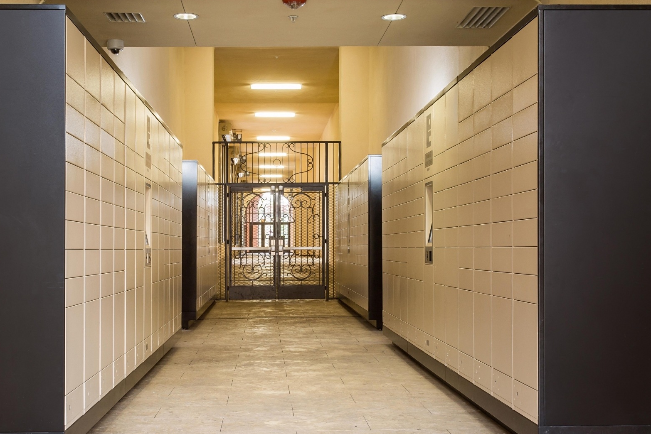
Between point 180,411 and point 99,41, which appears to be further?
point 99,41

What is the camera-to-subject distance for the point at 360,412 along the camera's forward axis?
15.3 ft

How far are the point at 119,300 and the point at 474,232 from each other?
242cm

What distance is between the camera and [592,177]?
3577 millimetres

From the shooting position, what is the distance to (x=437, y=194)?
5621 mm

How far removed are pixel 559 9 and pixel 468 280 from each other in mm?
1923

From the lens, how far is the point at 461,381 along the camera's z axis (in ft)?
16.2

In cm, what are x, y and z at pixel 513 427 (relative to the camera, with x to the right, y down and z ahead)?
(105, 118, 390)

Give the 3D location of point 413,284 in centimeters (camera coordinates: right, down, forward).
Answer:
(82, 64, 656)

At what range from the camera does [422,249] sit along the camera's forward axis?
242 inches

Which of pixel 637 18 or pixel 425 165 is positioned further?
pixel 425 165

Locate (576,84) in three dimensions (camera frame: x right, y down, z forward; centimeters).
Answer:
(127, -67, 358)

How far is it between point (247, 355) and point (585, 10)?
474 centimetres

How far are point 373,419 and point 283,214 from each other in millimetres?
9595

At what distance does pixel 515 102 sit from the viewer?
12.7ft

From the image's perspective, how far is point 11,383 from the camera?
330 centimetres

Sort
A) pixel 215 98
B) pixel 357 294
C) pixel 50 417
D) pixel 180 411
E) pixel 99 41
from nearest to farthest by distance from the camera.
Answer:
pixel 50 417 → pixel 180 411 → pixel 99 41 → pixel 357 294 → pixel 215 98

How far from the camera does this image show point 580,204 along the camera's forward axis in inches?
140

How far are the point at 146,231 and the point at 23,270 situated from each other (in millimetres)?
2311

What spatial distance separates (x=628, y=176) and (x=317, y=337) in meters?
5.43

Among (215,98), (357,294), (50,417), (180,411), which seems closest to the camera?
(50,417)

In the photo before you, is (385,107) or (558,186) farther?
(385,107)

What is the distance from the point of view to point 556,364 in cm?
351
